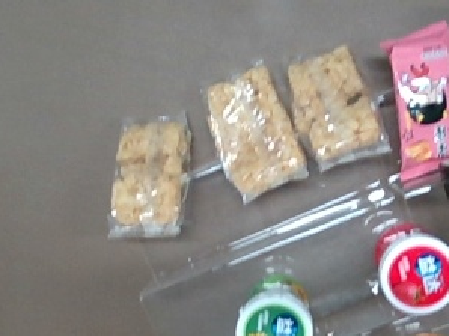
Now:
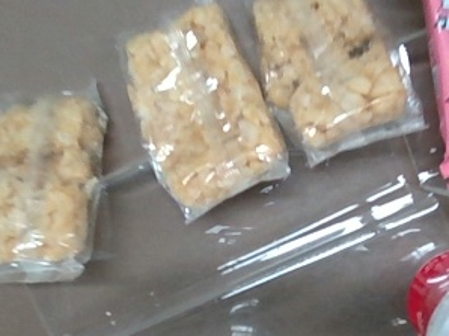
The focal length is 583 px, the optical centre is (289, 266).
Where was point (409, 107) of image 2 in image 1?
[381, 139]
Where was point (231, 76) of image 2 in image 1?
[274, 114]
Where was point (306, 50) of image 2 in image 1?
[320, 99]
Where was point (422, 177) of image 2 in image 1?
[391, 179]
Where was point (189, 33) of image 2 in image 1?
[248, 86]
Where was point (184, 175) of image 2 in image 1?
[243, 174]
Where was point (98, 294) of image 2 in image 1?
[184, 247]
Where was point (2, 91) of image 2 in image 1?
[124, 114]
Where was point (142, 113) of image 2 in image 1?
[216, 134]
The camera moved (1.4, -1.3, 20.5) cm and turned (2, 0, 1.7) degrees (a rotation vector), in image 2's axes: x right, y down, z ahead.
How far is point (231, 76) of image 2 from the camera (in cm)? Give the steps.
Match in image 1: (274, 114)
Lens distortion: small
Corrected for the turn = (274, 114) rotated by (-2, 0, -1.7) degrees = (270, 136)
Parallax in y = 136 - 76 = 60 px
Pixels from centre = 136 - 266 = -130 px
Depth = (focal length * move down - pixels from centre * move ahead) / parallax = (583 * (-1.3) - (-130) * 20.5) / 60 = (-757.9 - (-2665)) / 60 = 1907.1 / 60 = 31.8 cm
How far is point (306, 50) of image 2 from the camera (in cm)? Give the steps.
Match in image 1: (320, 99)
Lens distortion: small
Corrected for the turn = (320, 99) rotated by (-2, 0, -1.7) degrees = (315, 120)
Parallax in y = 120 - 50 = 70 px
Pixels from centre = 120 - 266 = -146 px
Depth = (focal length * move down - pixels from centre * move ahead) / parallax = (583 * (-1.3) - (-146) * 20.5) / 70 = (-757.9 - (-2993)) / 70 = 2235.1 / 70 = 31.9 cm
